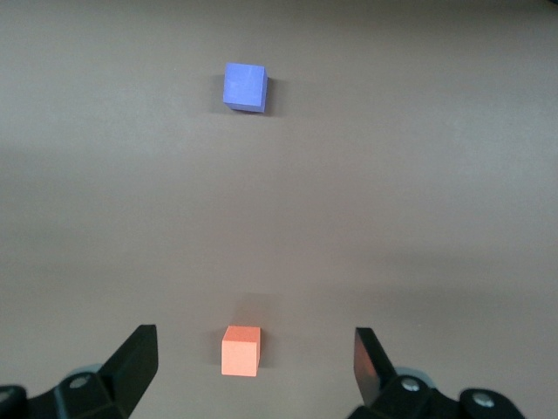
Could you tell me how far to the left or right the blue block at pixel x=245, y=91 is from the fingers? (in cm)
left 4.1 cm

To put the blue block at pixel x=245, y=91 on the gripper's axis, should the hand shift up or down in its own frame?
up

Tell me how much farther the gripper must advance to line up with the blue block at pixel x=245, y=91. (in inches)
approx. 15.1 in

